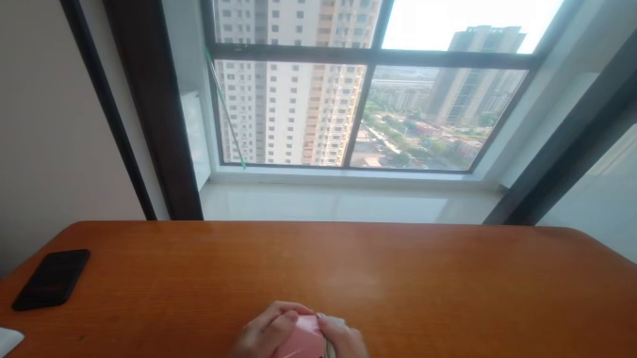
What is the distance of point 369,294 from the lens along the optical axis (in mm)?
471

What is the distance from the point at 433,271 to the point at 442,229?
184mm

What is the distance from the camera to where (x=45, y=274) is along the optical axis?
0.440 m

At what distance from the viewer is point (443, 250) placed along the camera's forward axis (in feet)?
2.029

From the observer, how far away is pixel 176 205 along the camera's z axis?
72.6cm

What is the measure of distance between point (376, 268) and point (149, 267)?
0.428 metres

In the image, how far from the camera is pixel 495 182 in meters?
2.588

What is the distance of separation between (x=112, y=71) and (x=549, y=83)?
238.7 cm

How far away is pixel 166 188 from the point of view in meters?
0.701

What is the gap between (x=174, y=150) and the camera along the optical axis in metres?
0.659

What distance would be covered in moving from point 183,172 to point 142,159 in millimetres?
108

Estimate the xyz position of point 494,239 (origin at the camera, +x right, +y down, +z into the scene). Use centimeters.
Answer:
(38.3, 18.1, 68.2)

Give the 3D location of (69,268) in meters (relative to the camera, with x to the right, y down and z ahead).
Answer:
(-0.470, 0.218, 0.461)

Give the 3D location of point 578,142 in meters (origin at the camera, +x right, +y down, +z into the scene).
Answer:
(0.590, -0.099, 0.794)

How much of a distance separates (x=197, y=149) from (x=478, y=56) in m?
2.081

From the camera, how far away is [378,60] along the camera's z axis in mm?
2092

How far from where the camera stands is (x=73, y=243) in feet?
1.777

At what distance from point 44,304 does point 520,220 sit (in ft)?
3.876
